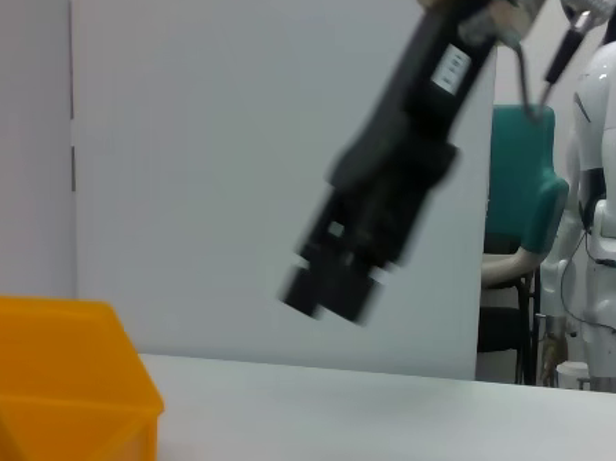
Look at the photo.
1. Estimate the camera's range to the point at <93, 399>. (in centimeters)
48.4 centimetres.
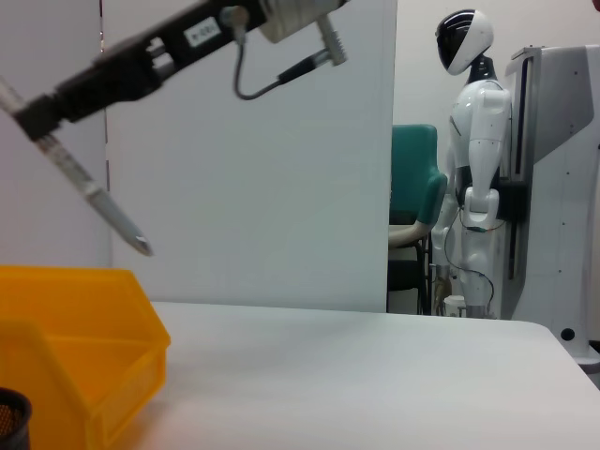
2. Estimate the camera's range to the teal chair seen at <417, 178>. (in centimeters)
172.9 centimetres.
